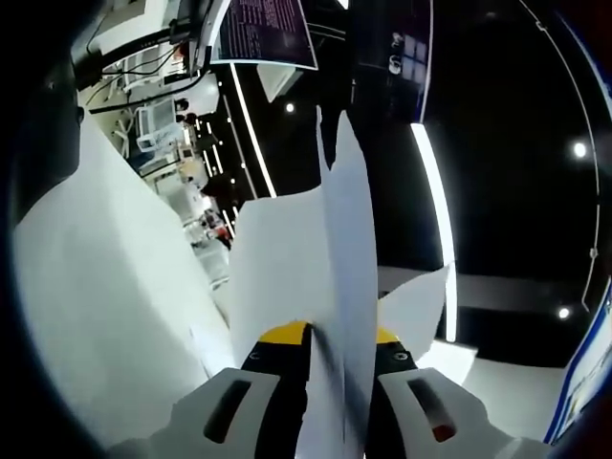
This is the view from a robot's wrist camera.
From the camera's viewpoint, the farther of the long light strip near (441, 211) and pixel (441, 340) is pixel (441, 340).
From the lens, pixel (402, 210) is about 8 feet away.
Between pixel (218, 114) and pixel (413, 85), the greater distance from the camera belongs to pixel (218, 114).
